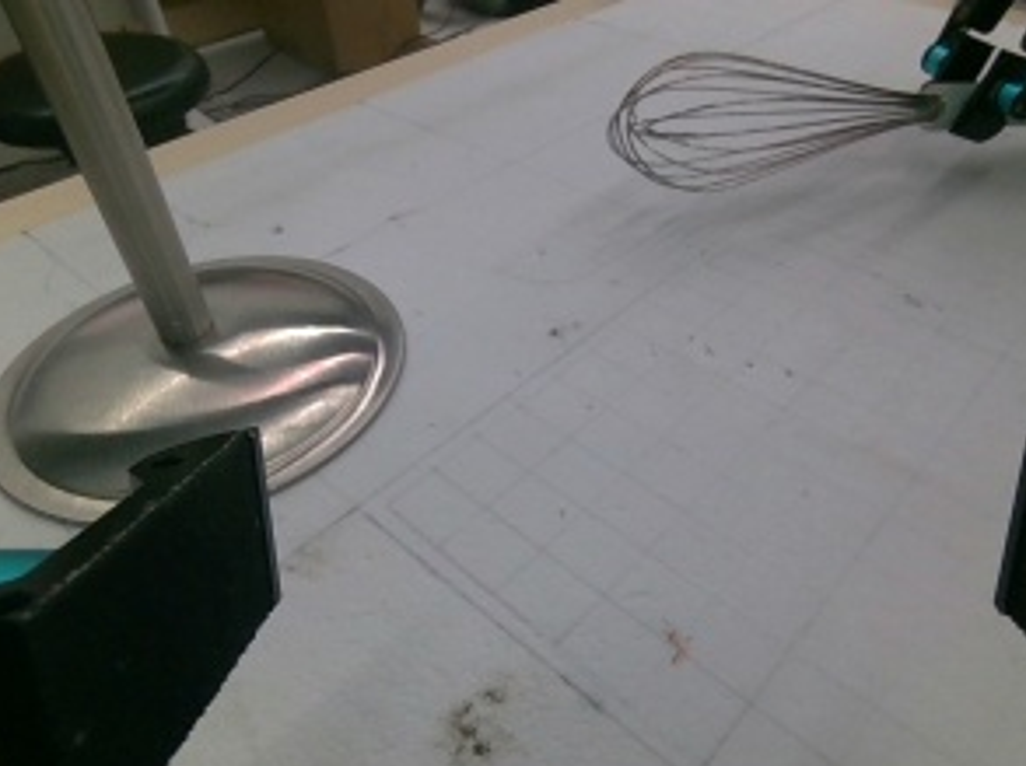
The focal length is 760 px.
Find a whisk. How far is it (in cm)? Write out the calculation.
Pixel: (723, 117)
Endpoints: (611, 122), (936, 122)
Span in the image = 936 − 611 = 325 px
Actual span ≈ 17.1 cm
Depth = focal length × actual span / span in the image = 760 × 17.1 / 325 = 40.0 cm
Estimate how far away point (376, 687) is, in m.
0.193
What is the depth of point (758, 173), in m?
0.391
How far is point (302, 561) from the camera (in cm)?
22.1
